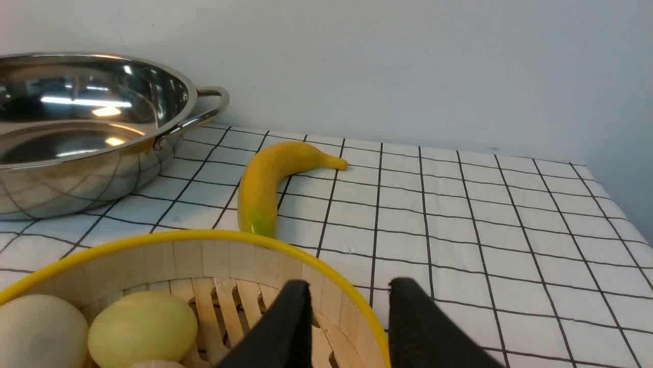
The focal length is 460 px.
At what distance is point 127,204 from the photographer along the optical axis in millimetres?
434

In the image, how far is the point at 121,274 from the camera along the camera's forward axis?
30.5 cm

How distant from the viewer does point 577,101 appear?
0.55m

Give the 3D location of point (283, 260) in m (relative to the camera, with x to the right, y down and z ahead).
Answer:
(-0.036, 0.047, 0.320)

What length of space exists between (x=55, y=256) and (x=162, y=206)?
9.9 cm

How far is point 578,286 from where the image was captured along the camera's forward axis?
0.39 meters

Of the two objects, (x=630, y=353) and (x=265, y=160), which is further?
(x=265, y=160)

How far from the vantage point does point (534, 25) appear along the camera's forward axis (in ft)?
1.64

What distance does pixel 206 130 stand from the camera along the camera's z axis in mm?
582

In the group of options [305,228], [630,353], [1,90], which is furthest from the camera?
[1,90]

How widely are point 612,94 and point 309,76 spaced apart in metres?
0.35

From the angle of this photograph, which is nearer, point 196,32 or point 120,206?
point 120,206

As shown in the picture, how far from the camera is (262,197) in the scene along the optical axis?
40.8cm

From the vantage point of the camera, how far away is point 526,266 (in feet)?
1.33

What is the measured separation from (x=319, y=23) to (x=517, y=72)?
9.16 inches

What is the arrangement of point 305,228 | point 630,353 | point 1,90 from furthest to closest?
point 1,90, point 305,228, point 630,353

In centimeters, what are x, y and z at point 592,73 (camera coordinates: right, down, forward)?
(28.8, -13.4, 52.4)

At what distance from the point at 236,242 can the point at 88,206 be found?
0.590ft

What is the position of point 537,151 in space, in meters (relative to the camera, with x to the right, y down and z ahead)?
(0.255, -0.052, 0.587)

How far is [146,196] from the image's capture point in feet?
1.48

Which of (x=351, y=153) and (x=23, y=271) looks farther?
(x=351, y=153)

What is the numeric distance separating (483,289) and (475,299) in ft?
0.05

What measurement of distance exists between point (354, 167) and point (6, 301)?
14.00 inches
